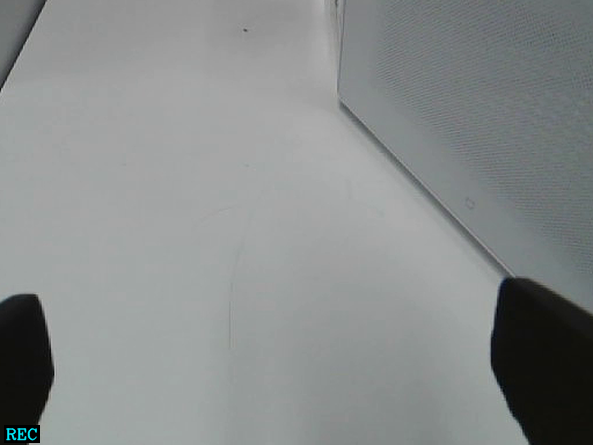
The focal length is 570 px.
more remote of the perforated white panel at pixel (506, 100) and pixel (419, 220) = pixel (419, 220)
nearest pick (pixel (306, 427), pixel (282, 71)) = pixel (306, 427)
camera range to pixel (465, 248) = 44.1 centimetres
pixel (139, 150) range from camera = 51.3 centimetres
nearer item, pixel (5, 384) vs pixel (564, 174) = pixel (5, 384)
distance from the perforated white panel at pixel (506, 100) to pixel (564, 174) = 5.5 centimetres
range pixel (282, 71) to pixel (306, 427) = 36.1 centimetres
